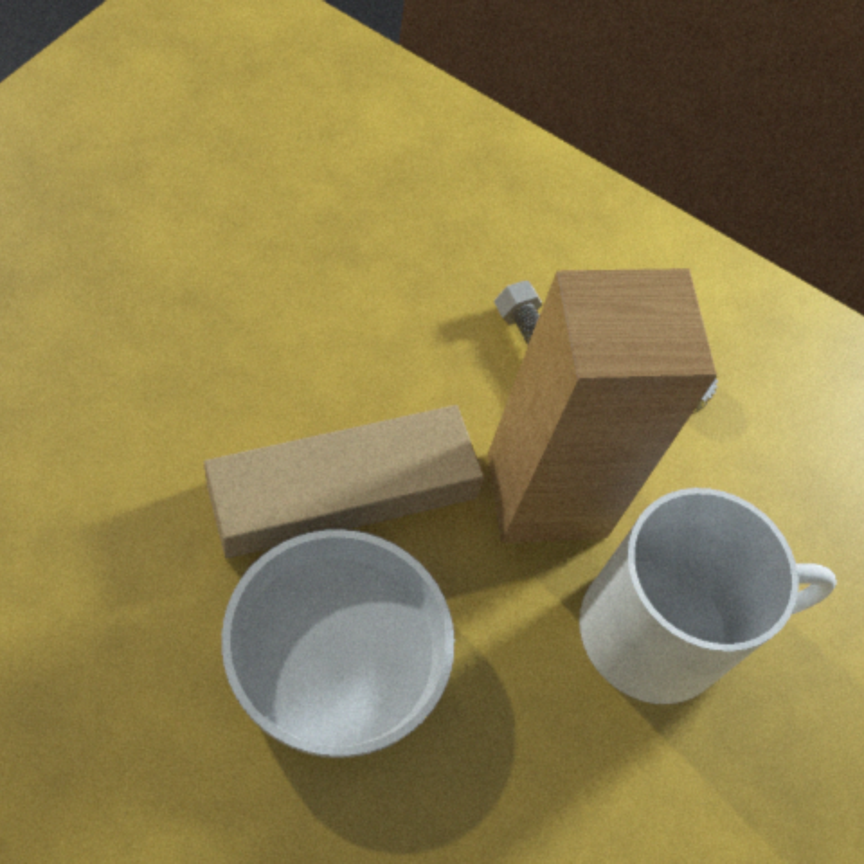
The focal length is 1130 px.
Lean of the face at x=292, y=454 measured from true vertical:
90 deg
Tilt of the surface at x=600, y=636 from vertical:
0 deg
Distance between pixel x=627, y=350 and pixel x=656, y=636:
14cm
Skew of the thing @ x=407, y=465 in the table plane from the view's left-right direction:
18 deg
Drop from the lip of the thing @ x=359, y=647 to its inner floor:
2cm
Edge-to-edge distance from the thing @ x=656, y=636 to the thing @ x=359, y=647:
8cm
